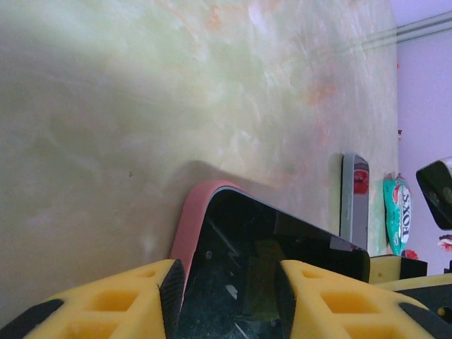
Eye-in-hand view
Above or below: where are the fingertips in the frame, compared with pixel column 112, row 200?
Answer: below
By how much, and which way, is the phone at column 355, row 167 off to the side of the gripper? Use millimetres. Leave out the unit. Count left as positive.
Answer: -127
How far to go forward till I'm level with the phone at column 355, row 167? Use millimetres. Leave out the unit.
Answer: 180
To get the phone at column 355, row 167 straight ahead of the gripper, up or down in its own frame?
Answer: down
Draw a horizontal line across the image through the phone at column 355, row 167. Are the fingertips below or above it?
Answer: below
